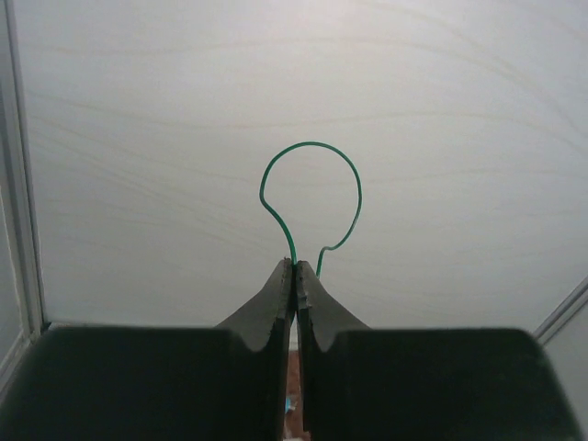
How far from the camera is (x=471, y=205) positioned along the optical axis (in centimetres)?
66.8

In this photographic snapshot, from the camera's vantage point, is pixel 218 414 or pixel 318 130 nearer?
pixel 218 414

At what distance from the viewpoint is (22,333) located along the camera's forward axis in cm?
67.4

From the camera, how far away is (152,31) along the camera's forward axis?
0.463m

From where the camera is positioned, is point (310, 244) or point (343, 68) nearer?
point (343, 68)

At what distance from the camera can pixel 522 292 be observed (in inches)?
33.08

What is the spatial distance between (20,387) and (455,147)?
64.8cm

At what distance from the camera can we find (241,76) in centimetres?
50.2

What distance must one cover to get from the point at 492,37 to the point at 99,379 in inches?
24.50

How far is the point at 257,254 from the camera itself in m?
0.682

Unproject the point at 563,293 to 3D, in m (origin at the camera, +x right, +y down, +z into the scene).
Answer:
(0.651, 0.174, 0.863)

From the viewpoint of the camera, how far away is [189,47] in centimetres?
47.7

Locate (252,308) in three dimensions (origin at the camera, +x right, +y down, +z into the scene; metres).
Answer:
(-0.011, 0.023, 0.094)

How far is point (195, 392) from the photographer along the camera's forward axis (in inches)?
1.21

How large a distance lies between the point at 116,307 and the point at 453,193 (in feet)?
2.262

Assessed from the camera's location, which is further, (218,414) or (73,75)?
(73,75)

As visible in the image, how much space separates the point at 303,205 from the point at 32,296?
1.722ft

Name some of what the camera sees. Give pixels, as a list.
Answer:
- thin green strand [312, 184]
